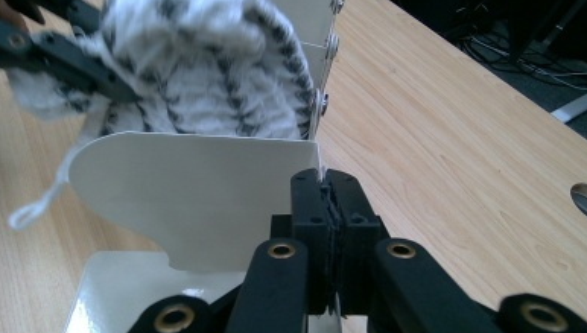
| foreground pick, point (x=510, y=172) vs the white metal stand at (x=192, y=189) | the white metal stand at (x=192, y=189) |
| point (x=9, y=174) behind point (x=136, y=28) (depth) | 14 cm |
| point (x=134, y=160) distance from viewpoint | 14 cm |
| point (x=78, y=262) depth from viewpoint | 23 cm |
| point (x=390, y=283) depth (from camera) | 6 cm |
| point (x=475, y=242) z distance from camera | 28 cm |
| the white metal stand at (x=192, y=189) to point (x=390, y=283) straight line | 12 cm |
